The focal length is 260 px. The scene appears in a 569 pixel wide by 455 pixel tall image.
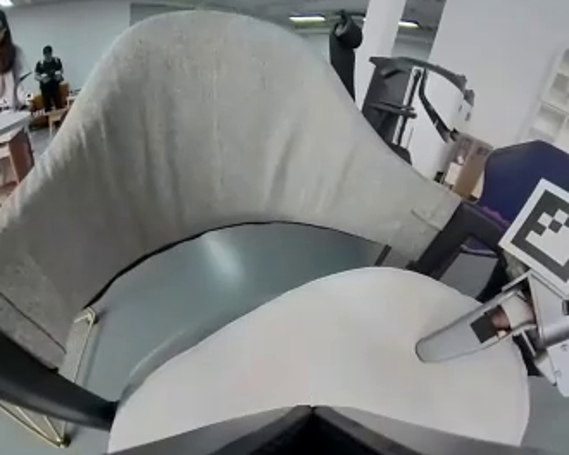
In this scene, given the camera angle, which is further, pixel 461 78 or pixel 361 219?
pixel 461 78

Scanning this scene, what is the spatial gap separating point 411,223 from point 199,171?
280mm

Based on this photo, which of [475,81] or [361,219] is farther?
[475,81]

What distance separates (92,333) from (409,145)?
6.854ft

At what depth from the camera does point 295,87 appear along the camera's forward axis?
0.325 meters

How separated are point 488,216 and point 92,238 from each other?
0.425 metres

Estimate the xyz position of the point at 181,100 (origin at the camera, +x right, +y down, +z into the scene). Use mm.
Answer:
(-111, -140, 274)

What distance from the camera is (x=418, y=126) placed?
171.5 cm

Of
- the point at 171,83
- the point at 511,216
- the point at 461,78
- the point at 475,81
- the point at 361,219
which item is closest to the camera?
the point at 171,83

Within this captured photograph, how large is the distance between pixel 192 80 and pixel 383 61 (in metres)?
1.949

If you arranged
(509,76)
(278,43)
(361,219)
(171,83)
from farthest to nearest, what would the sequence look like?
(509,76)
(361,219)
(278,43)
(171,83)

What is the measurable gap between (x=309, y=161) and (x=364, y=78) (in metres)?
2.375

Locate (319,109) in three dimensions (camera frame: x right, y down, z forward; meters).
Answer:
(0.044, -0.156, 0.336)

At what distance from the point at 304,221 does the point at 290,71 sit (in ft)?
0.664

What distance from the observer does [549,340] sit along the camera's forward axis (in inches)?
4.61

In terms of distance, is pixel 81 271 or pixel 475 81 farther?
pixel 475 81

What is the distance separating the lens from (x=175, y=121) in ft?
0.897

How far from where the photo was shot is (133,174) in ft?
0.811

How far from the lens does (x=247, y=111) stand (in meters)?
0.317

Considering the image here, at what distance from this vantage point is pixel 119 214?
237 mm

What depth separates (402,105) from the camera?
172.9cm

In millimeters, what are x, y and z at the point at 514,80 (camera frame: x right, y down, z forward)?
(2122, -1548, 1882)

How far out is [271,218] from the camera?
377mm
